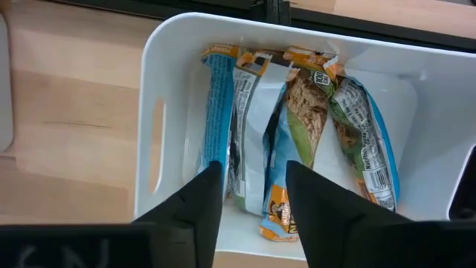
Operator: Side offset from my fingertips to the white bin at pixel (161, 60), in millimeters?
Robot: left 48 mm
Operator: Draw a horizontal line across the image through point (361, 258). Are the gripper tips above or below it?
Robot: above
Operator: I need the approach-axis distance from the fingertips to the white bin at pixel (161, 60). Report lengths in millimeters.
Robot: 29 mm
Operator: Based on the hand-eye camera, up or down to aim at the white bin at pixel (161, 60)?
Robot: up
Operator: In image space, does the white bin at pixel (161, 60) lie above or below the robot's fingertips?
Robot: above
